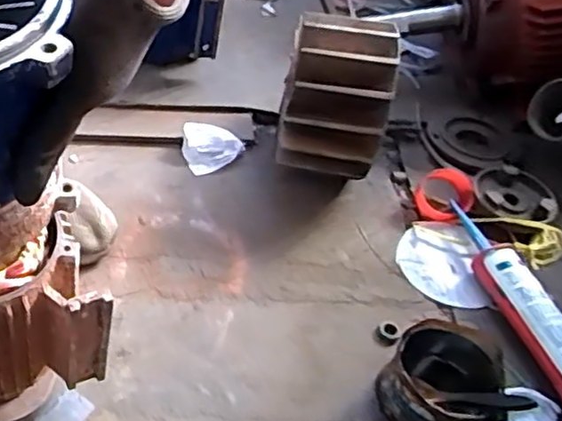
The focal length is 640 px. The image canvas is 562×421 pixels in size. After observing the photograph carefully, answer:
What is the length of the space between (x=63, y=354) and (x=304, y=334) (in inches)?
13.83

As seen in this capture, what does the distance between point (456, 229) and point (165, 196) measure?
1.261 ft

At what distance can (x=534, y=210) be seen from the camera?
0.973m

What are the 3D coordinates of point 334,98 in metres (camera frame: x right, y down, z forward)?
(0.058, -0.144, 0.872)

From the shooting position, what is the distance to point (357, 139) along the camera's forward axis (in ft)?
2.871

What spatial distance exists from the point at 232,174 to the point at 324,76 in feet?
0.662

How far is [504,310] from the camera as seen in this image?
0.871m

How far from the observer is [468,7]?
109.9 centimetres

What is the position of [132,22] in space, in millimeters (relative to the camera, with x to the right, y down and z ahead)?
(-80, -102, 338)

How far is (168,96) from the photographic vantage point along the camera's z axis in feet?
3.339

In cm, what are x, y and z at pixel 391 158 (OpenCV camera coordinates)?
(15.0, -7.9, 105.7)

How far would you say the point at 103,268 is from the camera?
80.7 centimetres

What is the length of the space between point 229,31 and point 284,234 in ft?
1.391

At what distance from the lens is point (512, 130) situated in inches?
43.94

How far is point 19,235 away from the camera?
40.3 centimetres

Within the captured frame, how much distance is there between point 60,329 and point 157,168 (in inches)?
18.36

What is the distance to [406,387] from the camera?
0.729 meters
